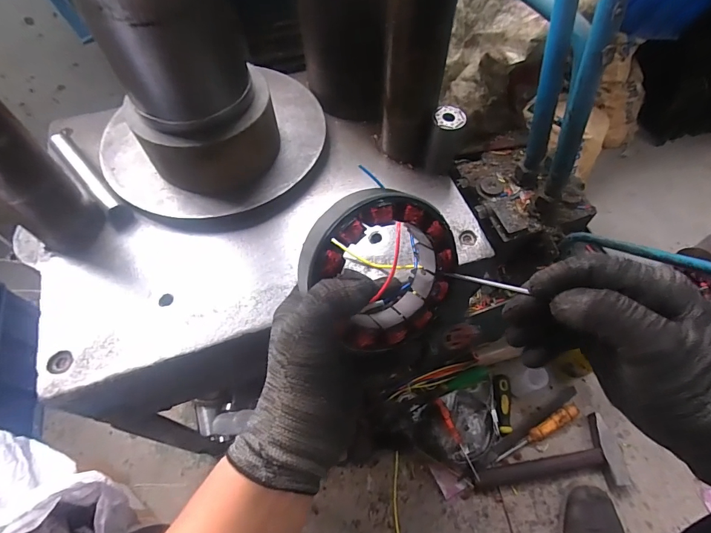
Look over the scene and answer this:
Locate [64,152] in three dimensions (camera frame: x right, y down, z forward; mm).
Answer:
(-339, -134, 490)

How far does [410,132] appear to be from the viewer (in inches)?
18.52

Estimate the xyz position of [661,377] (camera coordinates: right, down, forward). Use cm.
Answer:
(16.0, 5.8, 19.9)

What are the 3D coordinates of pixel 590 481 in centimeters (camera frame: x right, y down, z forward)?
(42.3, 38.6, 69.2)

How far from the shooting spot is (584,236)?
0.484 metres

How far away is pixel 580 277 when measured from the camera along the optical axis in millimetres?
239

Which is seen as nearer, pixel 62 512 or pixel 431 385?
pixel 62 512

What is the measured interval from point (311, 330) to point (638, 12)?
3.272ft

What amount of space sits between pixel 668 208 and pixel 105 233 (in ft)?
3.996

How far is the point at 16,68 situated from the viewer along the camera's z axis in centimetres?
82.4

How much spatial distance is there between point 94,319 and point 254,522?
0.278 metres

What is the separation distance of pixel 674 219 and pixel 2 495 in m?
1.324

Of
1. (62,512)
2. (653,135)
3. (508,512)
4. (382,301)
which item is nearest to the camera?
(382,301)

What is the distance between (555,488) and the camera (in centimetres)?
69.1

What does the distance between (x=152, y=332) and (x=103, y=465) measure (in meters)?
0.486

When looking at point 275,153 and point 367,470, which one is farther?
point 367,470

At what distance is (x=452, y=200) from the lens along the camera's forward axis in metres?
0.470

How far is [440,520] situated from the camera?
68.0 centimetres

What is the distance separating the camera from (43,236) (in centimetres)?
42.6

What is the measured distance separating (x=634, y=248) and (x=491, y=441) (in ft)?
1.468

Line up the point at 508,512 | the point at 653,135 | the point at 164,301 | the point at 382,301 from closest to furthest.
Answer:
the point at 382,301 → the point at 164,301 → the point at 508,512 → the point at 653,135

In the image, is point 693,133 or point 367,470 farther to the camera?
point 693,133

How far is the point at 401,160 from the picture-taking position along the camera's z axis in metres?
0.501
